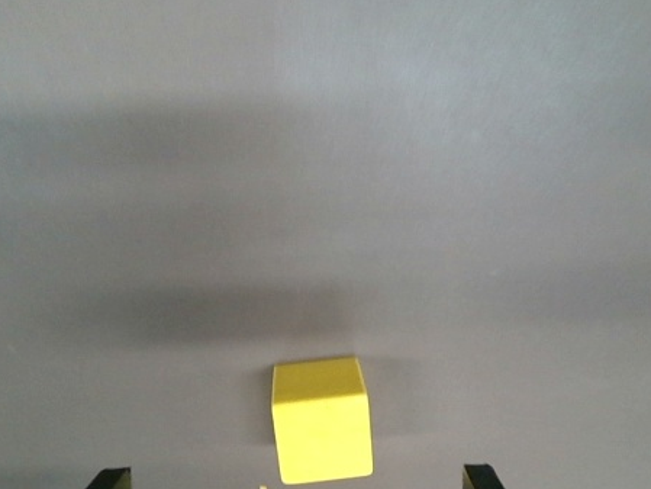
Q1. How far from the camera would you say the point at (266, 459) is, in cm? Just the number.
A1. 35.0

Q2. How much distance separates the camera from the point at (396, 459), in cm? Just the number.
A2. 35.1

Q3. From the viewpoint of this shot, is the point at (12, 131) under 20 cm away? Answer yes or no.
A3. no

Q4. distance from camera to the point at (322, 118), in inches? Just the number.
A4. 11.8

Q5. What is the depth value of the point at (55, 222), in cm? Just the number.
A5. 31.2

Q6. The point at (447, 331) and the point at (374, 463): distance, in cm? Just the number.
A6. 10.0

